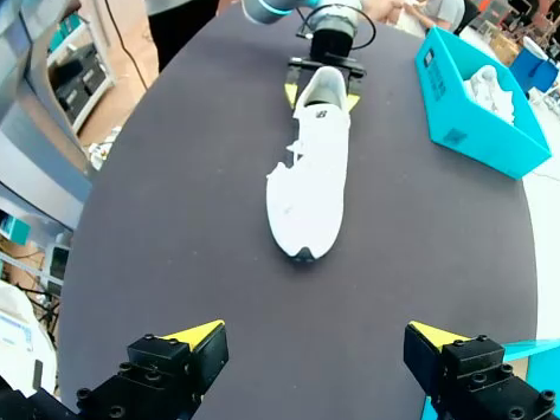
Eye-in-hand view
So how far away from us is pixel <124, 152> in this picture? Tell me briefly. In camera coordinates, pixel <124, 152> has a depth of 412 millimeters.
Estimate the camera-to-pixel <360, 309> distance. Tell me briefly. The estimated depth of pixel <360, 309> from the camera is 315 millimeters.
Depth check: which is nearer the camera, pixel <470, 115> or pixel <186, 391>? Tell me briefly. Of pixel <470, 115> and pixel <186, 391>, nearest the camera position is pixel <186, 391>.
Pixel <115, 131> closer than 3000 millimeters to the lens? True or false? True
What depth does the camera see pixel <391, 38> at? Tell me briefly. Pixel <391, 38> sits 623 millimeters from the camera.
